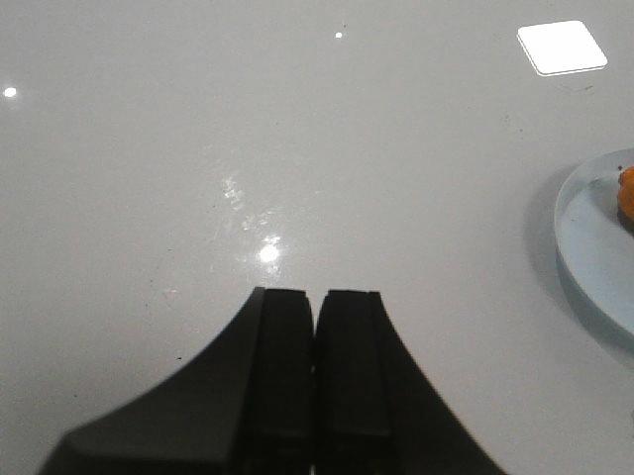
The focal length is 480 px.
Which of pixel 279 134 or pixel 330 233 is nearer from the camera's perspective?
pixel 330 233

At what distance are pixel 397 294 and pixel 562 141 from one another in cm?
21.7

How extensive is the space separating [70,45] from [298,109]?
0.941ft

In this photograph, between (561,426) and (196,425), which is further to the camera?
(561,426)

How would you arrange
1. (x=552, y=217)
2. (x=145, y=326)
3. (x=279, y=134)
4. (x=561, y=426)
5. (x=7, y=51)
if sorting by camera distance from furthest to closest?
(x=7, y=51) > (x=279, y=134) > (x=552, y=217) > (x=145, y=326) > (x=561, y=426)

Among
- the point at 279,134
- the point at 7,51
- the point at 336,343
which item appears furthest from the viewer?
the point at 7,51

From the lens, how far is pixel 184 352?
0.348 meters

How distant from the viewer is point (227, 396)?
0.073 m

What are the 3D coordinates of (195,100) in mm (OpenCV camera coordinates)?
(-124, -117, 496)

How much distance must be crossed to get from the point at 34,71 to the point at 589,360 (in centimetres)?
59.1

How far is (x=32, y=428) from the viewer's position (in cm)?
32.6

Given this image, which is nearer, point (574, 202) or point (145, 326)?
point (145, 326)

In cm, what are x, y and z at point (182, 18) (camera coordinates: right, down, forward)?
(-15.9, -23.2, 57.5)

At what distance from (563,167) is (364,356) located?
39.9 cm

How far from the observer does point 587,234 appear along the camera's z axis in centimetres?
38.5

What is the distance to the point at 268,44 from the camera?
0.541m

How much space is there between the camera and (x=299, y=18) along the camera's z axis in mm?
563

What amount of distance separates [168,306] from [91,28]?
0.384m

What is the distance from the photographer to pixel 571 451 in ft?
0.991

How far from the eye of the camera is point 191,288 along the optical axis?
37.7 centimetres

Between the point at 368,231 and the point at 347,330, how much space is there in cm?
30.3

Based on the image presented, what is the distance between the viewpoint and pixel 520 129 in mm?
451

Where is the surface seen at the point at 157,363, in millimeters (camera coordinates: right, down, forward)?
(-114, 105, 345)
